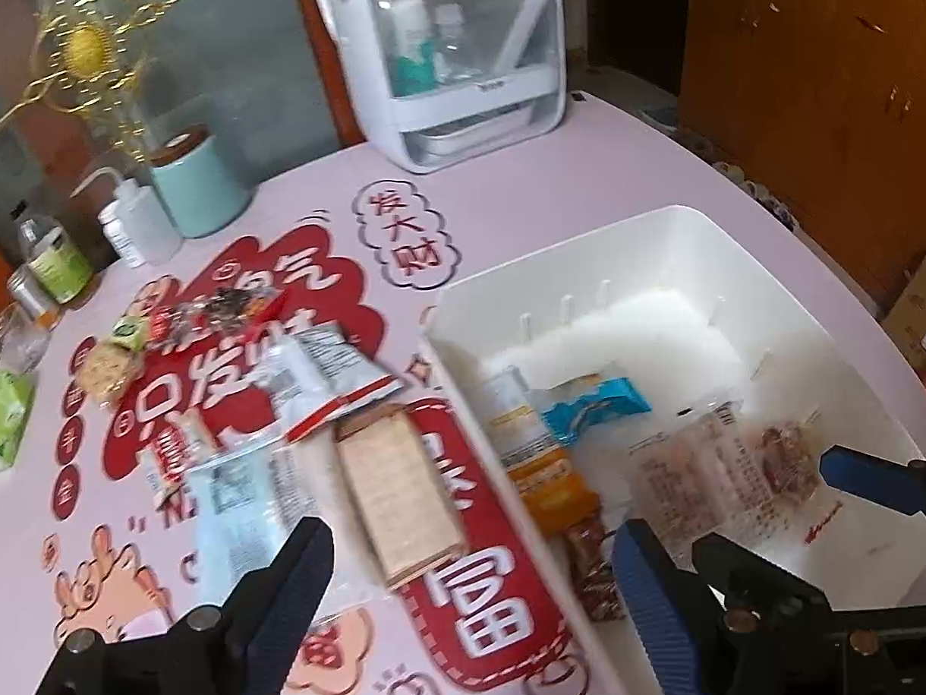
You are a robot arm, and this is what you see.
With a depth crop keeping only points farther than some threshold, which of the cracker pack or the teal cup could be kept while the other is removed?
The teal cup
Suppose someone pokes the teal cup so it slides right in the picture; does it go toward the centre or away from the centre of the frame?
Toward the centre
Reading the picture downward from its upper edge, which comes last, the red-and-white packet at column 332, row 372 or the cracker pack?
The cracker pack
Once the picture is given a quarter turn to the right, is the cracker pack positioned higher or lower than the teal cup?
Lower
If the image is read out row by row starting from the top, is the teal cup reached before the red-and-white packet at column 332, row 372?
Yes
